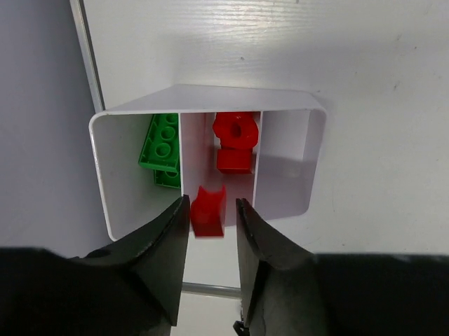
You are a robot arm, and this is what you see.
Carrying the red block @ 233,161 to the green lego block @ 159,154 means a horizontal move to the left in the frame.
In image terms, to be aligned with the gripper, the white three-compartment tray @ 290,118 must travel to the left.
